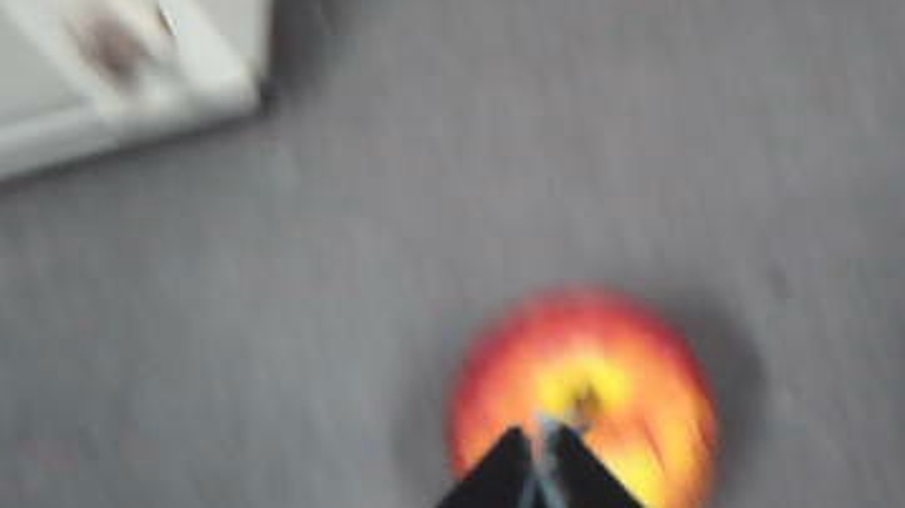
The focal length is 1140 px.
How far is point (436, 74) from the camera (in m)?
0.468
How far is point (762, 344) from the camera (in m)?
0.360
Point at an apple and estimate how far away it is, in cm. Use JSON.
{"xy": [582, 357], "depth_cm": 29.5}
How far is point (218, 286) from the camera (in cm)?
43.5
